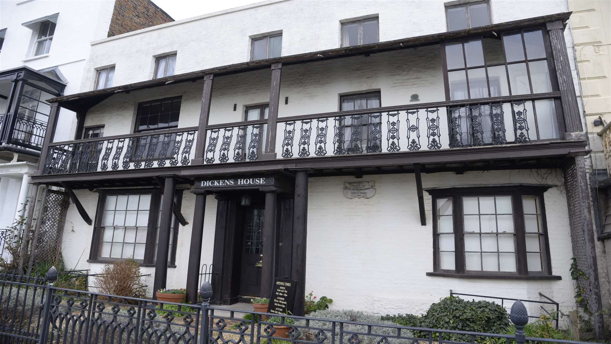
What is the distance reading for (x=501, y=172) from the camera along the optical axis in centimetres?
830

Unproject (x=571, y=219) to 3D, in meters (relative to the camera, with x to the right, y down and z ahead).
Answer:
(5.25, 0.95, 7.58)

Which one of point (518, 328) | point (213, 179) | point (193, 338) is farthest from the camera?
point (213, 179)

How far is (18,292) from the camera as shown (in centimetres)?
610

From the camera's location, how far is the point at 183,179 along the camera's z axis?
10.3m

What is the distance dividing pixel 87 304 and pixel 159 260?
3732mm

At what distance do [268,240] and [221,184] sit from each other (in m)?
1.86

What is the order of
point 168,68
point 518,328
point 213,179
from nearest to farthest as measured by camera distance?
1. point 518,328
2. point 213,179
3. point 168,68

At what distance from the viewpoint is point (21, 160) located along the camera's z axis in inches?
534

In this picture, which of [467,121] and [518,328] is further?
[467,121]

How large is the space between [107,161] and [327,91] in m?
6.61

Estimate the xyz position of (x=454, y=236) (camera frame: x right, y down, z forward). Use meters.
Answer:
(3.27, 1.42, 8.41)

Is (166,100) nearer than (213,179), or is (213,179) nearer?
(213,179)

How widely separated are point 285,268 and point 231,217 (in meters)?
2.11

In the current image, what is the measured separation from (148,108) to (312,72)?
5.88m

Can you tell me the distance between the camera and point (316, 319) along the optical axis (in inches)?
168

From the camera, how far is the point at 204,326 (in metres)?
4.68

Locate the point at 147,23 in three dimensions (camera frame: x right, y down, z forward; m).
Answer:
(-6.84, -6.44, 16.61)

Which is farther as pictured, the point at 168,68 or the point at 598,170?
the point at 168,68

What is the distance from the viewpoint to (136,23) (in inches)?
634

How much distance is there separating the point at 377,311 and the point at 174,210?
6.06 m

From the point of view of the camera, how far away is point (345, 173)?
9.38m

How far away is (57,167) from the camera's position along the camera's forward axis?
1162 centimetres
